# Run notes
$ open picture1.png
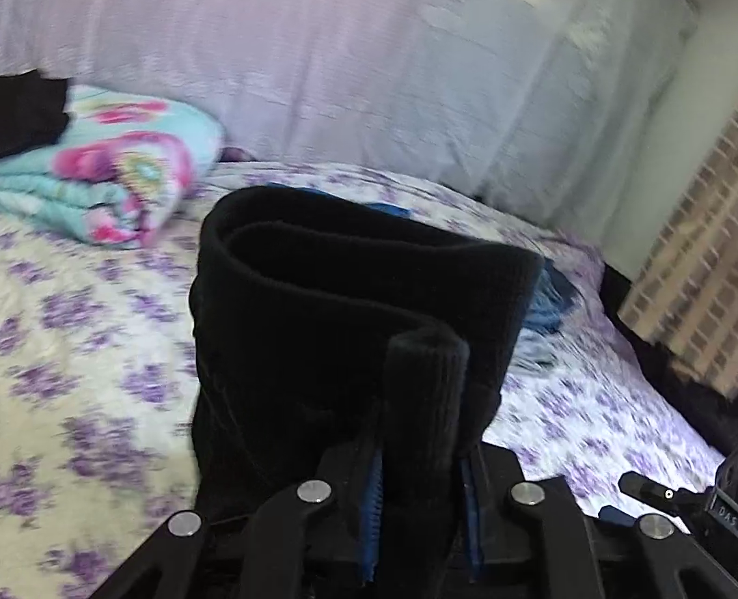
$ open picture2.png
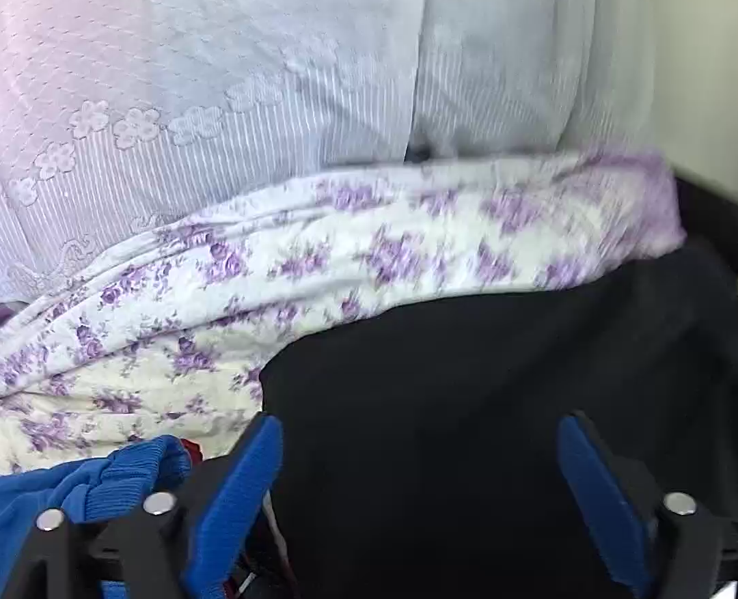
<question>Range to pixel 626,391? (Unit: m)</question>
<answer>0.166</answer>
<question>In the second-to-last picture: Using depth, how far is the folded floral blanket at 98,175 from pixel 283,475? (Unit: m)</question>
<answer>0.481</answer>
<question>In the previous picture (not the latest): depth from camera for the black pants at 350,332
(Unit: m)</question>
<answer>0.106</answer>
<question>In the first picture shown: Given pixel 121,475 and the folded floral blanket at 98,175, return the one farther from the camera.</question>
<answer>folded floral blanket at 98,175</answer>
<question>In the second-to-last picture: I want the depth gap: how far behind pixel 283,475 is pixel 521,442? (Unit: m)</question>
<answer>0.336</answer>
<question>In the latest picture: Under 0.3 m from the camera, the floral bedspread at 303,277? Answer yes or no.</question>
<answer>no</answer>
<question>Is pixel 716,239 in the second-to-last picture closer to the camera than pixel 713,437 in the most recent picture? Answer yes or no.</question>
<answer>no</answer>
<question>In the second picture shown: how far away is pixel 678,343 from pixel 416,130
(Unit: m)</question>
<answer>0.359</answer>
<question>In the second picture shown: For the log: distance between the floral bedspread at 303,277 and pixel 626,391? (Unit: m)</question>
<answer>0.291</answer>
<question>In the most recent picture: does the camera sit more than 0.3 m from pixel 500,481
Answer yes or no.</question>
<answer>no</answer>
